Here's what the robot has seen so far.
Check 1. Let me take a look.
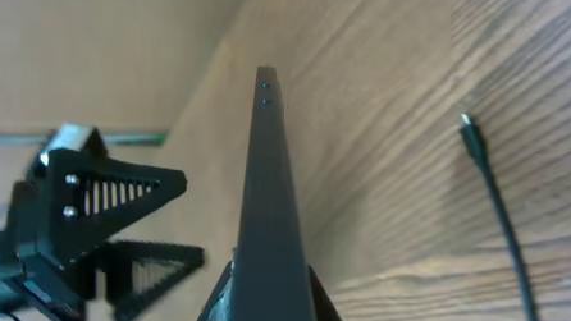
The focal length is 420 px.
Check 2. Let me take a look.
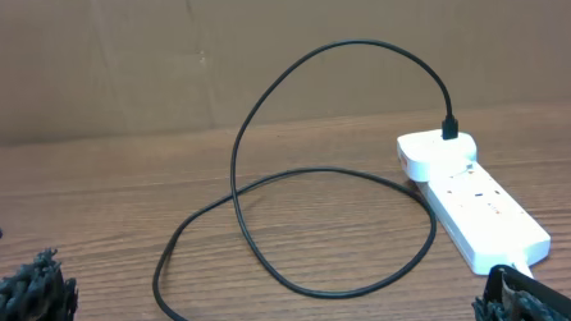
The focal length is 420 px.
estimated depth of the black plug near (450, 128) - 15.8 inches
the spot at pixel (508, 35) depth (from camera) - 21.6 inches
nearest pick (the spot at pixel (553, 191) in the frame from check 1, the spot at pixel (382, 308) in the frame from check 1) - the spot at pixel (382, 308) in the frame from check 1
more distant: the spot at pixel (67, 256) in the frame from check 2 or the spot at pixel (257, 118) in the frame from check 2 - the spot at pixel (257, 118) in the frame from check 2
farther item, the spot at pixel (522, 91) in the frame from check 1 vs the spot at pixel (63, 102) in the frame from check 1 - the spot at pixel (63, 102) in the frame from check 1
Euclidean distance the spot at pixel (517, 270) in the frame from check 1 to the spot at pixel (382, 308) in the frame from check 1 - 8.1 inches
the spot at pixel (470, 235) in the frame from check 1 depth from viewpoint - 10.5 inches
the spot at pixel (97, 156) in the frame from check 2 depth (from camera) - 24.3 inches
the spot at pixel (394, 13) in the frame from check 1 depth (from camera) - 12.3 inches
